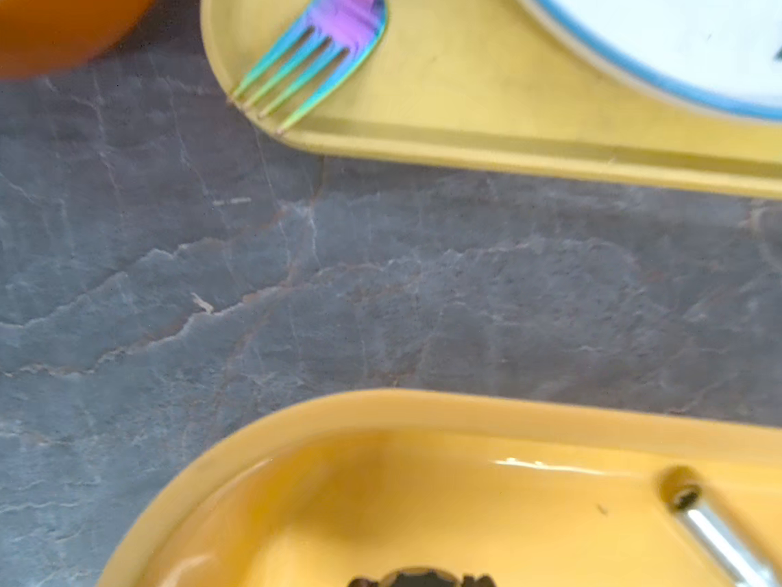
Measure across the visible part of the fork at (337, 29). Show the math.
Real size ≈ 2.3 cm
Edge pixels: (308, 4), (368, 56)
Size in the image = sqrt((368 - 308)^2 + (56 - 4)^2) = 79 px
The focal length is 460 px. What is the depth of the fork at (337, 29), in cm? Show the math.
Distance from the camera = focal length * real size / size in the image = 460 * 2.3 / 79 = 13.4 cm
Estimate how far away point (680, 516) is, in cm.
13.0
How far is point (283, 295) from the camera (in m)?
0.139
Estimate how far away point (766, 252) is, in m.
0.147
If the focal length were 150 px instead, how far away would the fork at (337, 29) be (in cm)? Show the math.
Distance from the camera = focal length * real size / size in the image = 150 * 2.3 / 79 = 4.4 cm
